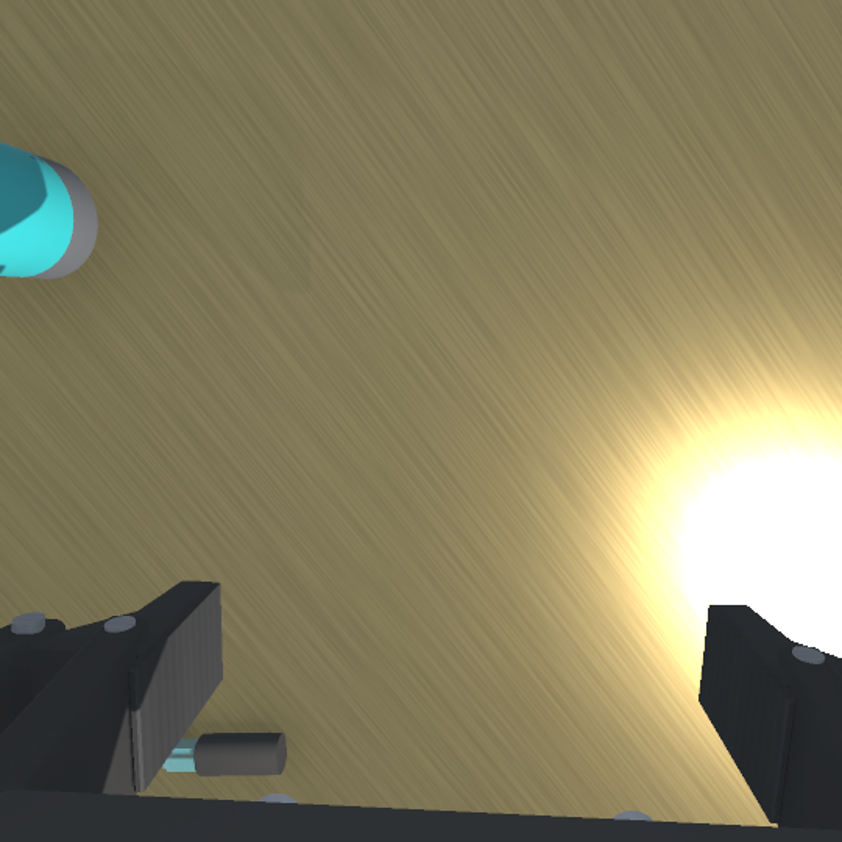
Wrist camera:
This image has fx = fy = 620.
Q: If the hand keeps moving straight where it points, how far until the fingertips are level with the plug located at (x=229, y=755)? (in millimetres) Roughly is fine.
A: The plug located at (x=229, y=755) lies ahead of the gripper tips, along the gripper axis, by 125 mm.
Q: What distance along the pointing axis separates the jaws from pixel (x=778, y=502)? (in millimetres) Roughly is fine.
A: For the fingertips to be even with pixel (x=778, y=502), the arm must advance 132 mm.
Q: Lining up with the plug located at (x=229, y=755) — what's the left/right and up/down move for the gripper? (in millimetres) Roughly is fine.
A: Before approaching the plug located at (x=229, y=755), the arm must first move 103 mm left and 123 mm down.
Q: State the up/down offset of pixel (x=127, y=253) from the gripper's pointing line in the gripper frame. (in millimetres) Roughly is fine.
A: On the wrist cam picture, pixel (x=127, y=253) is away from where the fingers aim, vertically, by 90 mm up.
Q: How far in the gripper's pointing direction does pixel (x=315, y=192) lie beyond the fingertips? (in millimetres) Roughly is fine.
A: The remaining forward travel before the fingers are even with pixel (x=315, y=192) is 134 mm.
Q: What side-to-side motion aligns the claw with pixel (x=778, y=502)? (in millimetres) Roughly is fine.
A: The sideways correction needed to align the end effector with pixel (x=778, y=502) is 128 mm right.
